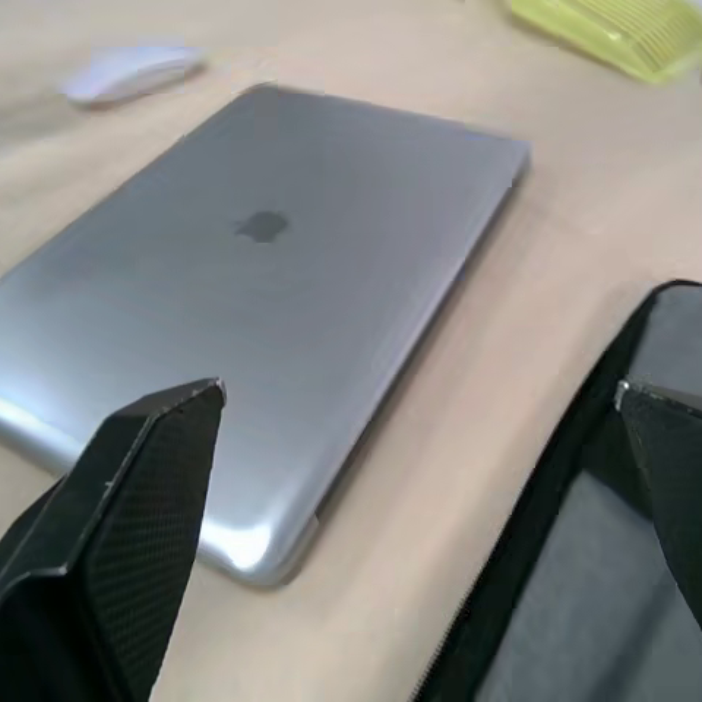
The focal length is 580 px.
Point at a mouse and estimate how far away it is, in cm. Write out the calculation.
Pixel: (132, 70)
Opposite edges: (62, 93), (196, 49)
Size in pixels = sqrt((196 - 62)**2 + (93 - 49)**2) = 141 px
Real size ~ 11.2 cm
Distance from the camera = focal length * real size / size in pixels = 580 * 11.2 / 141 = 46.1 cm
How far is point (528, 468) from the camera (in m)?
0.230
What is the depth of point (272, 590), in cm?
19.6
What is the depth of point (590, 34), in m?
0.480
